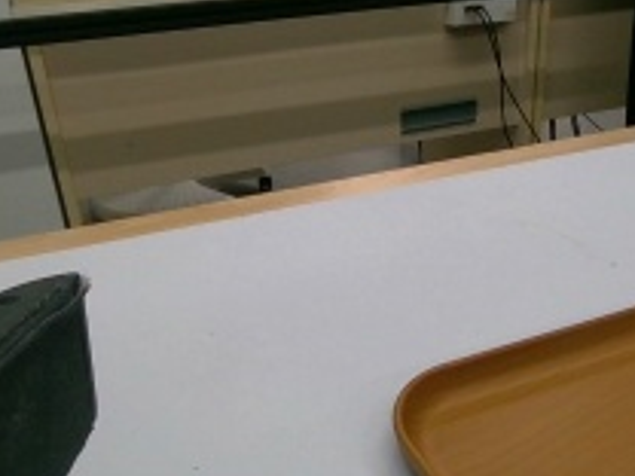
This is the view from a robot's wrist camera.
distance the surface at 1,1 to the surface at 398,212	106.8 centimetres
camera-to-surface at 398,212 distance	43.4 centimetres
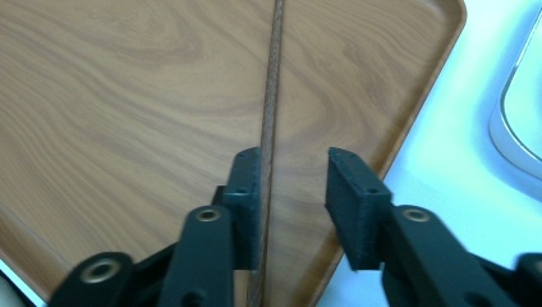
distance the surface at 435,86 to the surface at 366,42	4.9 centimetres
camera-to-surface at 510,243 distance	12.8 centimetres
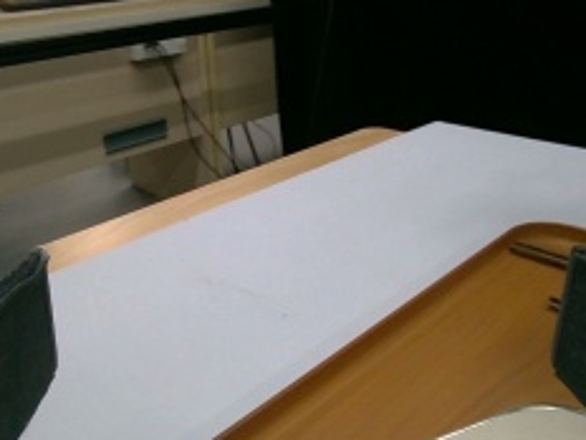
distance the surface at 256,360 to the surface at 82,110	127.7 centimetres
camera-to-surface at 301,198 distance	51.7 centimetres
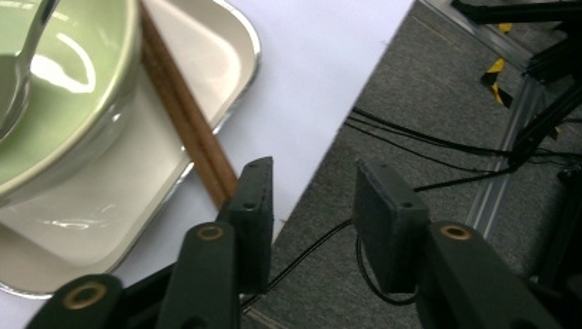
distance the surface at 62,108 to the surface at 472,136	105.2 centimetres
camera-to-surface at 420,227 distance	7.4 centimetres
